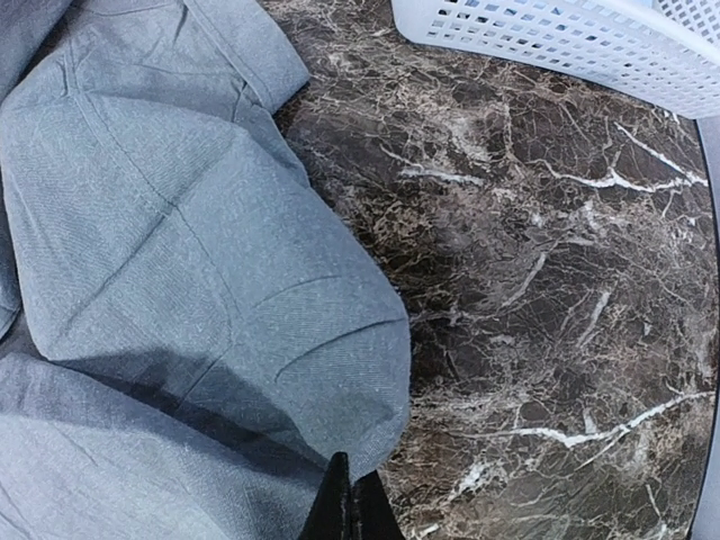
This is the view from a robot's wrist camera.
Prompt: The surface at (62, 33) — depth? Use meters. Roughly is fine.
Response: about 0.19 meters

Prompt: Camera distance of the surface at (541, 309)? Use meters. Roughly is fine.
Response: about 0.20 meters

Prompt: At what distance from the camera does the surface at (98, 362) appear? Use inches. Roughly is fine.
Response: about 5 inches

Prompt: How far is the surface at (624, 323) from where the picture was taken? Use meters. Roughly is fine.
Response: about 0.20 meters

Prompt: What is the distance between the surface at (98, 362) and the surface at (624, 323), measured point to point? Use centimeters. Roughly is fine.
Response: about 29 centimeters

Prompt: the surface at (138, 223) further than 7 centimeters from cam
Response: yes

